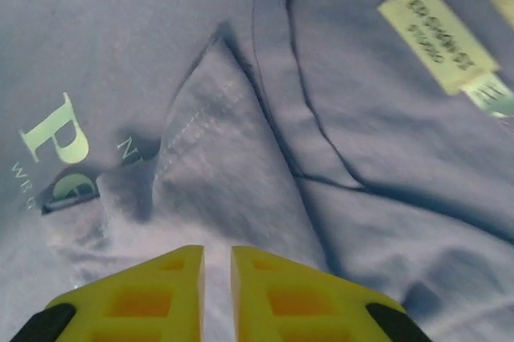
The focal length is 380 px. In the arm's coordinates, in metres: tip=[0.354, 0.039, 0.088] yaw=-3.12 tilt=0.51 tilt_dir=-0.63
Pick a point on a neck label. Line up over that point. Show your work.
Neck label: pixel (442, 33)
Where the gripper would land: (289, 178)
Gap right in the image: about 0.052 m
Gap up in the image: about 0.058 m
Image right, in the arm's axes = (cos(yaw), sin(yaw)) = (cos(-3.12), sin(-3.12)) = (-1.000, -0.022)
Image up, in the arm's axes = (-sin(yaw), cos(yaw)) = (0.022, -1.000)
Move = gap right * image right + gap up * image up = 0.052 * (-1.000, -0.022) + 0.058 * (0.022, -1.000) = (-0.051, -0.059) m
New position = tip + move = (0.354, 0.039) + (-0.051, -0.059) = (0.303, -0.020) m
Distance to move = sqrt((-0.051)^2 + (-0.059)^2) = 0.078 m
Lined up before moving (within 0.02 m)? 0.078 >= 0.02, so no
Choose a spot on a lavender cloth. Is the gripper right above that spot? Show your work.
Lavender cloth: pixel (220, 148)
Where the gripper would land: (289, 178)
Gap right in the image: about -0.031 m
Gap up in the image: about 0.010 m
Image right, in the arm's axes = (cos(yaw), sin(yaw)) = (cos(-3.12), sin(-3.12)) = (-1.000, -0.022)
Image up, in the arm's axes = (-sin(yaw), cos(yaw)) = (0.022, -1.000)
Move = gap right * image right + gap up * image up = -0.031 * (-1.000, -0.022) + 0.010 * (0.022, -1.000) = (0.031, -0.009) m
New position = tip + move = (0.354, 0.039) + (0.031, -0.009) = (0.385, 0.030) m
Distance to move = sqrt(0.031^2 + (-0.009)^2) = 0.032 m
Lined up (within 0.02 m)? 0.032 >= 0.02, so no
